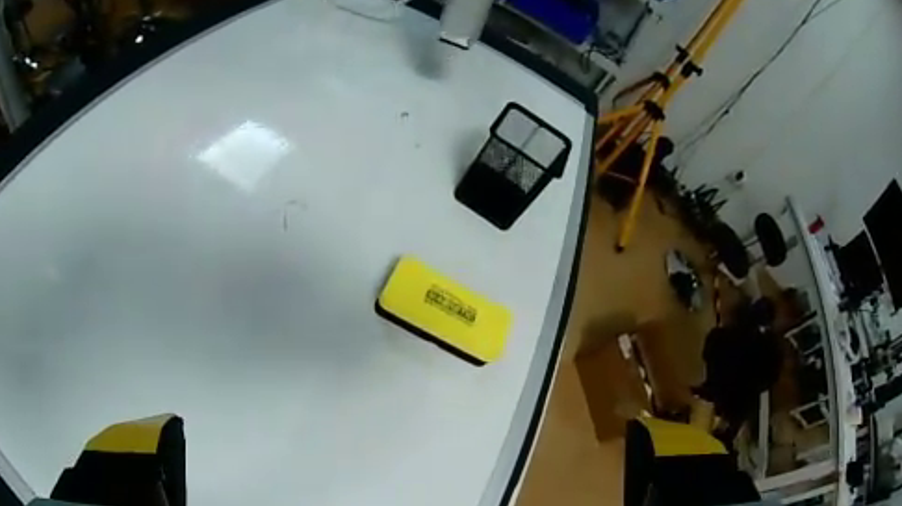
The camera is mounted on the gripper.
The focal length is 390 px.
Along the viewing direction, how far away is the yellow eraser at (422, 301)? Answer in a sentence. The camera sees the yellow eraser at (422, 301) at a depth of 31.3 centimetres.
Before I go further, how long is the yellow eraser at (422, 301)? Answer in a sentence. The longest visible dimension of the yellow eraser at (422, 301) is 11.0 centimetres.
